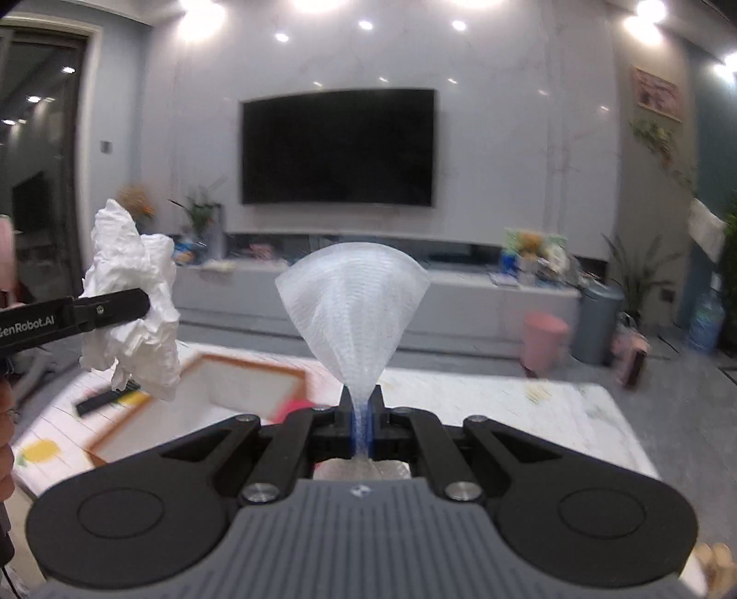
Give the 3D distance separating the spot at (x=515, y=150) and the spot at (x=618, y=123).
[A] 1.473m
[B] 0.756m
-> B
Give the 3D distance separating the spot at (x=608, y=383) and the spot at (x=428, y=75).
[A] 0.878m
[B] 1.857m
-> B
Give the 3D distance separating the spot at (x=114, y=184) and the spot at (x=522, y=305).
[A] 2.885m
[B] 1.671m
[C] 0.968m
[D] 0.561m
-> A
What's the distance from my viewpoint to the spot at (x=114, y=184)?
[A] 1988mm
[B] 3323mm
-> A
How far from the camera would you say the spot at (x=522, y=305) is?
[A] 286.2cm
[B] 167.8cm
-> B
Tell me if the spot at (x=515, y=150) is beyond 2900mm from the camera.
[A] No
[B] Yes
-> A
